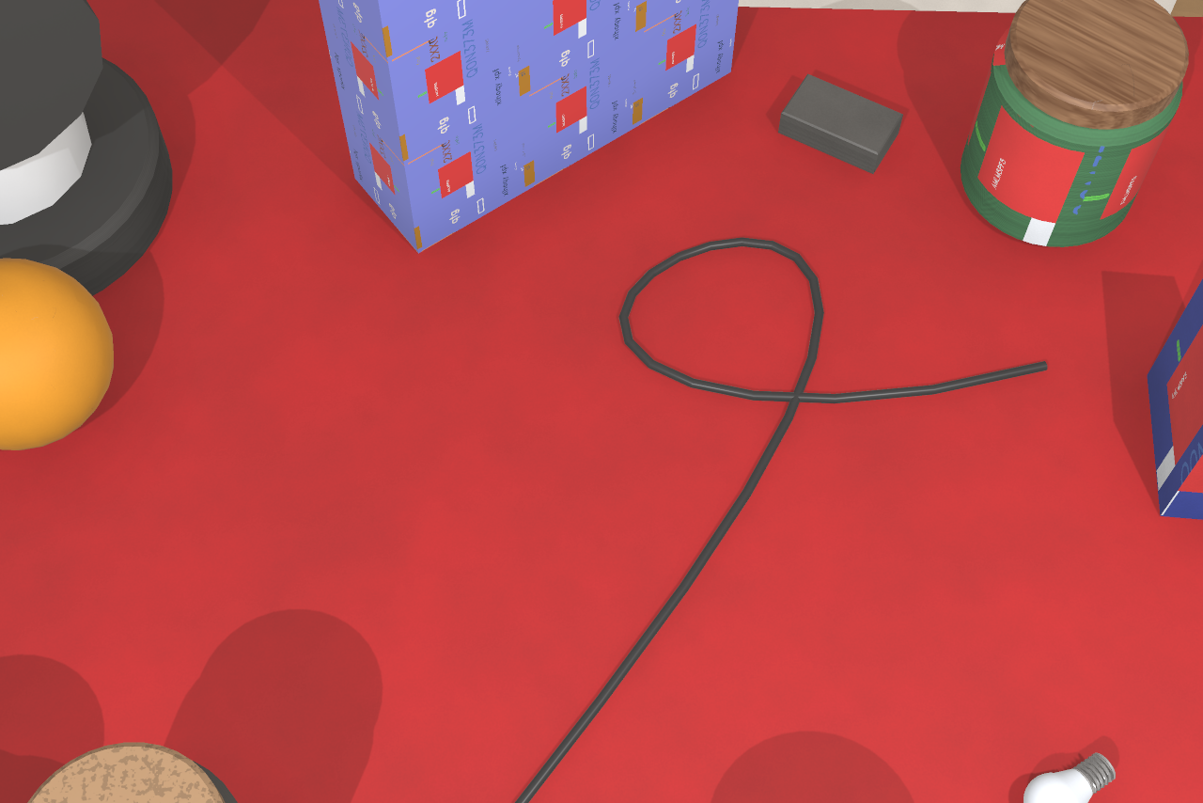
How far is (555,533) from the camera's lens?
2.149ft

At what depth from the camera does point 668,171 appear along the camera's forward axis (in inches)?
29.56

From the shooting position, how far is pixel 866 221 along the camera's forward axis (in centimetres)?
73.7

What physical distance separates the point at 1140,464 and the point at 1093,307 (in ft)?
0.262

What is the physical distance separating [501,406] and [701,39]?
0.201 m

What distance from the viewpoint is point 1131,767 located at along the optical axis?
60.7cm

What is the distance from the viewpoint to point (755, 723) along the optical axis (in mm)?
615

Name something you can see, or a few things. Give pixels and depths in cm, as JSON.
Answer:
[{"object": "bulb", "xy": [1071, 782], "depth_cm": 58.4}]

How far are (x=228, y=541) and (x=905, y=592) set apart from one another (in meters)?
0.276

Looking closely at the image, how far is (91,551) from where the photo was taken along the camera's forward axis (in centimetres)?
65.0

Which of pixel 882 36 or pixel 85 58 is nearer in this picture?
pixel 85 58

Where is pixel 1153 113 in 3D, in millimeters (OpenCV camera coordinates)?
(227, -119, 657)

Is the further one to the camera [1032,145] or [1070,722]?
[1032,145]

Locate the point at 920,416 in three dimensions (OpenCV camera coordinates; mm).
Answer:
(137, 6, 684)

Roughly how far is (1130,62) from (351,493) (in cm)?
36.8

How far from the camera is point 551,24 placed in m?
0.664

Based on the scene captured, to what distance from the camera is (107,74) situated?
2.406 ft

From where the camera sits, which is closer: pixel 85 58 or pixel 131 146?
pixel 85 58
